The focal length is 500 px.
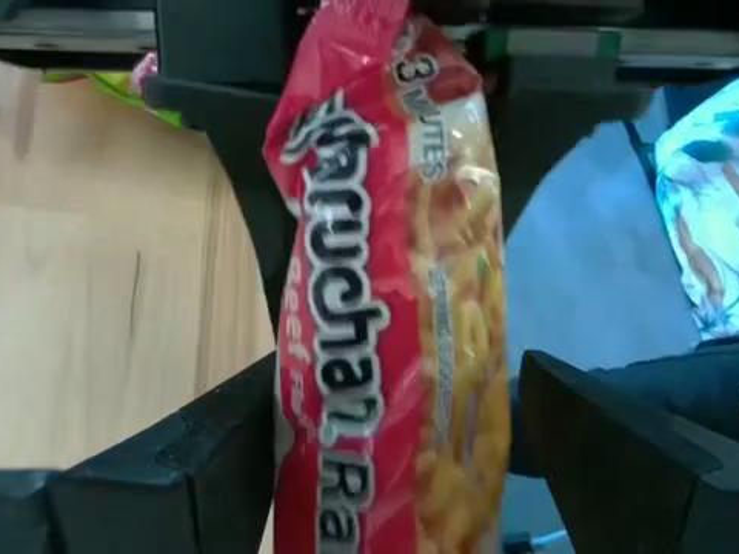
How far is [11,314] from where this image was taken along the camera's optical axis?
0.18 m

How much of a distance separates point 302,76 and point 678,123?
8.553ft

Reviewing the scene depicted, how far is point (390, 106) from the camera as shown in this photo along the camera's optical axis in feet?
0.23

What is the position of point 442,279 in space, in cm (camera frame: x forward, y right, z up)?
(7.0, 1.0, 0.0)

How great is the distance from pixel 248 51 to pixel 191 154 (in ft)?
0.58

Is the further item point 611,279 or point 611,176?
point 611,176

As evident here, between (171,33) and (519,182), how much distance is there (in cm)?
8.7

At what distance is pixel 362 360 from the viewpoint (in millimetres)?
68

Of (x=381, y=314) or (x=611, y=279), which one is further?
(x=611, y=279)

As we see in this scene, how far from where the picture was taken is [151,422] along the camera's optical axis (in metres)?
0.19

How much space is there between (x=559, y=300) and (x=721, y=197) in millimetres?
920

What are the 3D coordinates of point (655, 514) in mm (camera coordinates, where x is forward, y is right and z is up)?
(65, 37, -31)

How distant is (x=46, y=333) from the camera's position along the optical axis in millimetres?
185

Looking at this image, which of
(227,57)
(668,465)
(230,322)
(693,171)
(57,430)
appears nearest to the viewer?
(668,465)

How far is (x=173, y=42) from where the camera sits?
3.29 inches

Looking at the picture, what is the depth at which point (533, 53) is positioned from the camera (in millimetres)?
96

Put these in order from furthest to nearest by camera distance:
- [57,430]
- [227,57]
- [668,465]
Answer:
[57,430]
[227,57]
[668,465]

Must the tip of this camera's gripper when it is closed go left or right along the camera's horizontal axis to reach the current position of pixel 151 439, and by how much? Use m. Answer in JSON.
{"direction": "left", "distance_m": 0.037}

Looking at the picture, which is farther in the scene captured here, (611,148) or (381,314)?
(611,148)

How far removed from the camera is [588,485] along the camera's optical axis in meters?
0.08

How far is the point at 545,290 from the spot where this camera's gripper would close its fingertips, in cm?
153.6

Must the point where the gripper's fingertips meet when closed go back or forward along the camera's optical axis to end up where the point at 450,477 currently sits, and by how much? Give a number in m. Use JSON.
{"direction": "back", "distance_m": 0.039}

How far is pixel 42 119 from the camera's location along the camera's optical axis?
22.2cm

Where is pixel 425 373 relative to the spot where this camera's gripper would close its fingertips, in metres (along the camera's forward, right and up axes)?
(-0.042, 0.000, 0.007)

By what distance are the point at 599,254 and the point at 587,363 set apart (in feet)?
1.50

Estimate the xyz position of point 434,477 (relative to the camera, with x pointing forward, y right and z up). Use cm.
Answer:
(6.9, 0.9, -2.8)
